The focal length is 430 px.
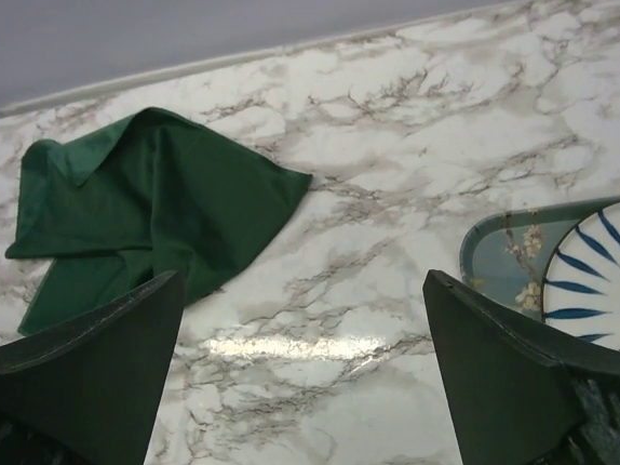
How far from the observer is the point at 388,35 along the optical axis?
53.1cm

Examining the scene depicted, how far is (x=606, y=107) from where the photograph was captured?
410 mm

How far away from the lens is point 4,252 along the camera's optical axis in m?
0.638

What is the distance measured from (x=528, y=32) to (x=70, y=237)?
64.6 centimetres

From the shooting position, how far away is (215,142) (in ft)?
1.856

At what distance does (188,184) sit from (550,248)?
0.427 metres

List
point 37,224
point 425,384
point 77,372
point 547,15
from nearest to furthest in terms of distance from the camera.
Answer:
point 77,372 → point 425,384 → point 547,15 → point 37,224

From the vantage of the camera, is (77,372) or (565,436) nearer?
(565,436)

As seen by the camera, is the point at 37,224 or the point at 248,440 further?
the point at 37,224

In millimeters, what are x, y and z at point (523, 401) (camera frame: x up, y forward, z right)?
(-31, 78, 40)

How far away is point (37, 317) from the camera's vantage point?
57.7cm

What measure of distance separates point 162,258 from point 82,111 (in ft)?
1.193

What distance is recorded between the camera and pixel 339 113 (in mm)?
517

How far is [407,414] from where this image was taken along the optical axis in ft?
1.266

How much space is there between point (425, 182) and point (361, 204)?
72mm

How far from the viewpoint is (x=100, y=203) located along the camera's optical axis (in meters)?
0.604

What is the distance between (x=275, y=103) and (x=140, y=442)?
1.627ft

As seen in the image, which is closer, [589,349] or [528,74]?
[589,349]

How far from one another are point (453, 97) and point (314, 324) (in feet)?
0.966

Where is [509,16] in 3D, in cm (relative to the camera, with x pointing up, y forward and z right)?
(25.1, 48.0, 23.2)

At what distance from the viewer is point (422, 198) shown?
0.446 meters

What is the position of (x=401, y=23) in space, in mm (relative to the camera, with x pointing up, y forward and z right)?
(266, 530, 116)

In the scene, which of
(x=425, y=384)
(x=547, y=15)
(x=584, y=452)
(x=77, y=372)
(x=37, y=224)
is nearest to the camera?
(x=584, y=452)
